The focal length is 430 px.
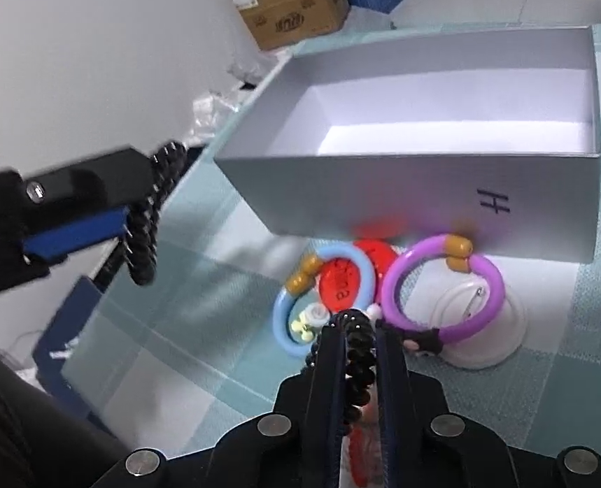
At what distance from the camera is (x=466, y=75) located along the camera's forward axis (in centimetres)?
21.2

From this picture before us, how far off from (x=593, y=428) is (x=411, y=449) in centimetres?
9.8

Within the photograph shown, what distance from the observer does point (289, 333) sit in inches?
8.29

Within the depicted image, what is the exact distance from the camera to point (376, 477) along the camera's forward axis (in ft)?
0.46

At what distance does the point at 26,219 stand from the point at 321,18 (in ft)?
3.74

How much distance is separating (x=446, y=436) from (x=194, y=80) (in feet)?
4.05

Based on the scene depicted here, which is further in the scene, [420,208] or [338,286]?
[338,286]

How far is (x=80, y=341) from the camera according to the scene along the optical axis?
0.950ft

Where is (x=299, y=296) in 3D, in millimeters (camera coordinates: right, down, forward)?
(-1, 27, 221)

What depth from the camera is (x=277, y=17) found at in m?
1.09

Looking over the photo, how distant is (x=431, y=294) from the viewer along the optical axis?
0.18m

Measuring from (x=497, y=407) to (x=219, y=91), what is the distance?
1231 mm

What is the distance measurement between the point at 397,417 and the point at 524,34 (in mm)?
191

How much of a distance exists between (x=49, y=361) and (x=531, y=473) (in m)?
1.01

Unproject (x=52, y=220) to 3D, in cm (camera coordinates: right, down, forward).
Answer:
(-7.6, -0.6, 11.6)

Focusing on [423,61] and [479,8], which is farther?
[479,8]

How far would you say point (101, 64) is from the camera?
94.2 centimetres

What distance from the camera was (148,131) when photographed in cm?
108.9

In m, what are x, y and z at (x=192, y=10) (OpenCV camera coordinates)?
(-0.328, -0.657, 1.077)

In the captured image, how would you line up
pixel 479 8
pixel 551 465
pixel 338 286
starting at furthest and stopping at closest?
1. pixel 479 8
2. pixel 338 286
3. pixel 551 465

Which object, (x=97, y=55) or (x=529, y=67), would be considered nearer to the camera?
(x=529, y=67)

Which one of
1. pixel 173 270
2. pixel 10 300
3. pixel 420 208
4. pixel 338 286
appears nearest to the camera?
pixel 420 208

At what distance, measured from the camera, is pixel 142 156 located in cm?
13.3
